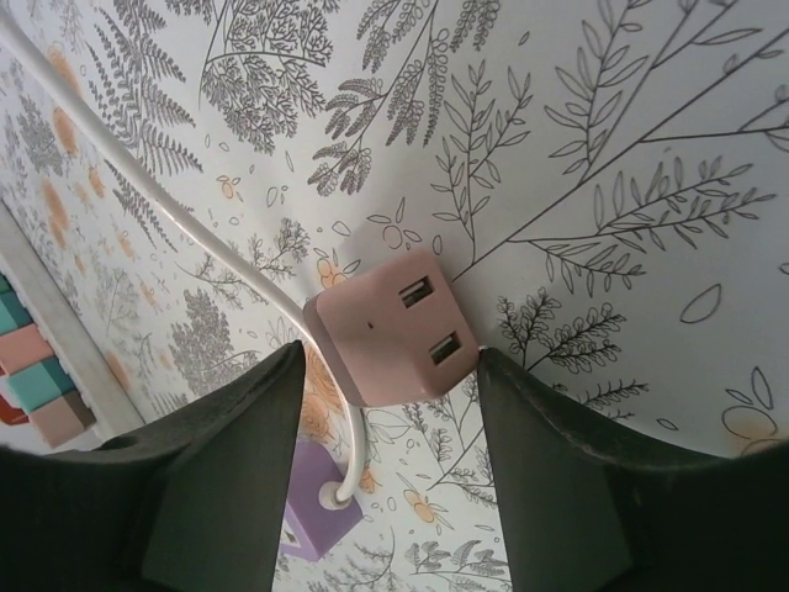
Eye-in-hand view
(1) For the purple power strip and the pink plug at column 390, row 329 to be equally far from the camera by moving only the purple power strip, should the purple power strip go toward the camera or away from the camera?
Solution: toward the camera
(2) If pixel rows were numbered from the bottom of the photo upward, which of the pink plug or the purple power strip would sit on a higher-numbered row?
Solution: the pink plug
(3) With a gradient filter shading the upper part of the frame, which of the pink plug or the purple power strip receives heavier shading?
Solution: the pink plug
